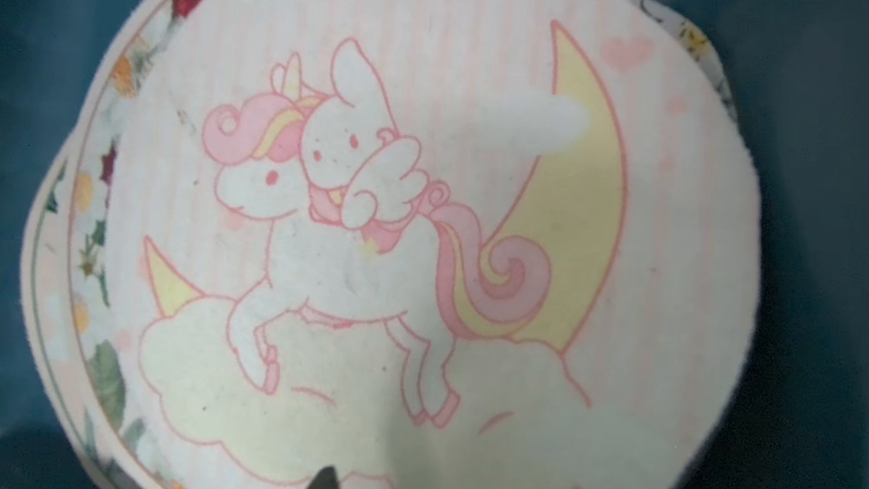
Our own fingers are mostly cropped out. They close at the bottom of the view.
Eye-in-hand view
Robot, how far forward along the gripper's axis is the pink unicorn coaster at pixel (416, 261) from your fingertips? [inches] Answer in JSON. -> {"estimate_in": 1.7}
For the pink unicorn coaster, what's the left/right correction for the gripper? [inches] Answer in JSON. Positive means left. -> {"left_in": 0.5}
